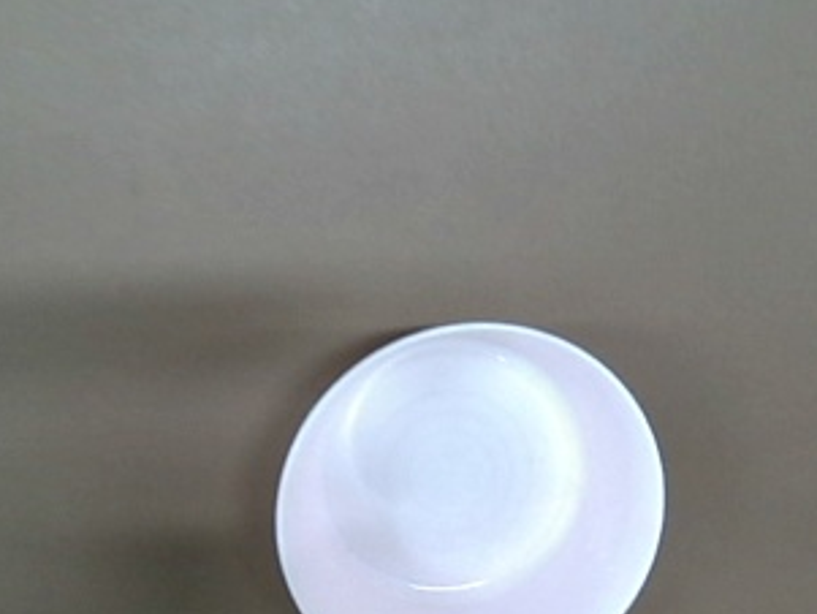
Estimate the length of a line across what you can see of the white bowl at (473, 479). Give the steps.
True size ~ 12.3 cm
Edge pixels: (278, 509), (663, 509)
Size in pixels = 663 - 278 = 385 px
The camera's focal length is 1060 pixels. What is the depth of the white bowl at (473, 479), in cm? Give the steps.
Depth = focal length * true size / size in pixels = 1060 * 12.3 / 385 = 33.9 cm
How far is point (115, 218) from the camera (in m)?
0.33
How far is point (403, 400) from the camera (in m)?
0.36
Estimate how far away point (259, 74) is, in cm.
32.7
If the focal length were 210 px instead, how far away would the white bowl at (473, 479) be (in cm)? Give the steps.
Depth = focal length * true size / size in pixels = 210 * 12.3 / 385 = 6.7 cm
